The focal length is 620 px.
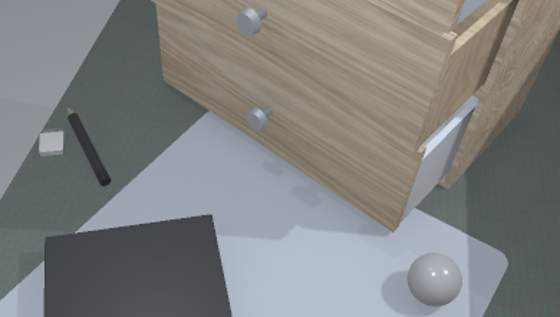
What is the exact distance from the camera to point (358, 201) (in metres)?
0.74

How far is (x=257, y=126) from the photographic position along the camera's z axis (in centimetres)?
74.2

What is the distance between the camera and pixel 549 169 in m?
0.83

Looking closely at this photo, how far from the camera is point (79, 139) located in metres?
0.80

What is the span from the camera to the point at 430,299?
0.64 metres

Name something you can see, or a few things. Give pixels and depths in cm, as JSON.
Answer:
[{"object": "ball", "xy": [434, 280], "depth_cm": 63.8}, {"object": "box", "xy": [137, 309], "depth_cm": 60.9}]

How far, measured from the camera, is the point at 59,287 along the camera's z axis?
0.62 metres
